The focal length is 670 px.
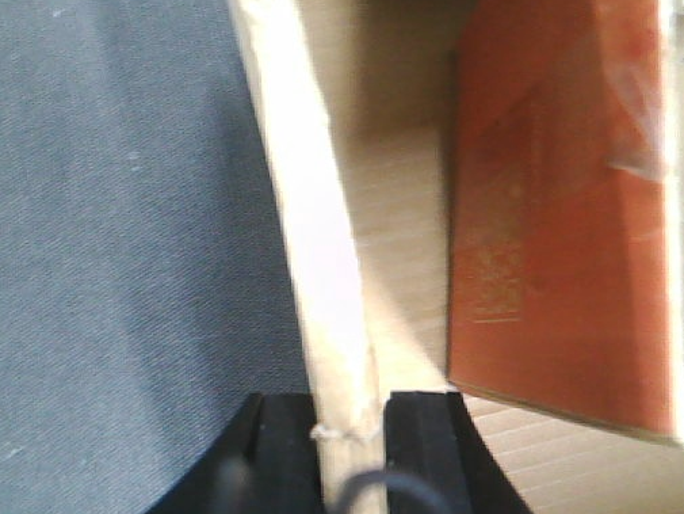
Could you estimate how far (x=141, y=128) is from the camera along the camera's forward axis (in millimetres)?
291

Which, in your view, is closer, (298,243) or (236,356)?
(298,243)

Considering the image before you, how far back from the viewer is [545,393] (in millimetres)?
176

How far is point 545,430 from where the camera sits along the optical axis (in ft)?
0.932

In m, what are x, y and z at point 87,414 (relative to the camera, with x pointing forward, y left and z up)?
(0.279, 0.106, -0.065)

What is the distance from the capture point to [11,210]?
0.284 meters

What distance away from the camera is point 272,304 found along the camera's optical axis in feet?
0.933

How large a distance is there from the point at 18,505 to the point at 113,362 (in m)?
0.066

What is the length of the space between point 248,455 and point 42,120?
0.246 m

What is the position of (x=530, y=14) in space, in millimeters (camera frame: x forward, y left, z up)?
(190, -54, 69)

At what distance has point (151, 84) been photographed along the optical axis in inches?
11.54

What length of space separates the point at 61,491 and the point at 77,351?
56mm

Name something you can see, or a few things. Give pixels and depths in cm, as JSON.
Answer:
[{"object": "orange-red carton", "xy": [560, 197], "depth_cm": 16.7}]

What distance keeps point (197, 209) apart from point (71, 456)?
0.114m

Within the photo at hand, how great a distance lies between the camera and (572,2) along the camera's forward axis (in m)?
0.164

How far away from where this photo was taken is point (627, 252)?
5.36 inches

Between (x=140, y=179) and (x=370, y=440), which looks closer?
(x=370, y=440)

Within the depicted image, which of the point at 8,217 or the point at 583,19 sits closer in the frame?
the point at 583,19
